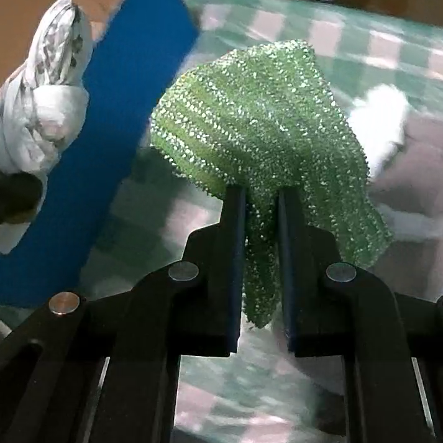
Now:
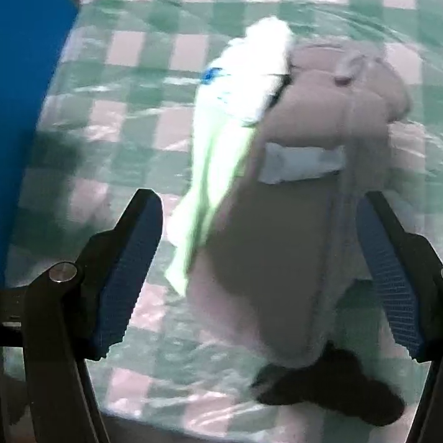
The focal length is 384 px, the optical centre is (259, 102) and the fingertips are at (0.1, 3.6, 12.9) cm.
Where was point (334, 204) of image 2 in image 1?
[430, 267]
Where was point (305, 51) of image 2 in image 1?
[419, 124]
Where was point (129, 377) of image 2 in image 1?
[196, 394]
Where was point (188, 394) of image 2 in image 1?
[251, 416]
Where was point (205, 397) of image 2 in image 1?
[266, 421]
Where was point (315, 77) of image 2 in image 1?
[427, 151]
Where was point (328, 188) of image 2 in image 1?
[425, 252]
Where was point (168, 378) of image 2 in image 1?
[234, 399]
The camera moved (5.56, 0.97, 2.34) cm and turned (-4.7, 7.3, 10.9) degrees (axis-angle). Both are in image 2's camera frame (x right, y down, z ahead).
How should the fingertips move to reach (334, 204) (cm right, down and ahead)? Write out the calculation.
Same point in image 1: (430, 267)
Lens distortion: too large to triangulate
Estimated depth ~ 21.3 cm
Right of the camera ~ 4.3 cm
Down from the camera ~ 5.9 cm
Offset = (right, down, depth) - fingertips = (4.3, 5.9, 21.3) - (0.1, 3.6, 12.9) = (4.2, 2.3, 8.4) cm
Between the fingers? no
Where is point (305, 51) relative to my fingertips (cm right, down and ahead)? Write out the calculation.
Same point in image 1: (419, 124)
Lens distortion: too large to triangulate
Estimated depth ~ 26.9 cm
Right of the camera = (x - centre x) * depth / focal length = (305 - 259) * 26.9 / 384 = 3.2 cm
Down from the camera = (y - centre y) * depth / focal length = (51 - 102) * 26.9 / 384 = -3.6 cm
Offset = (right, down, depth) - fingertips = (3.2, -3.6, 26.9) - (0.1, 3.6, 12.9) = (3.1, -7.2, 14.0) cm
Between the fingers? no
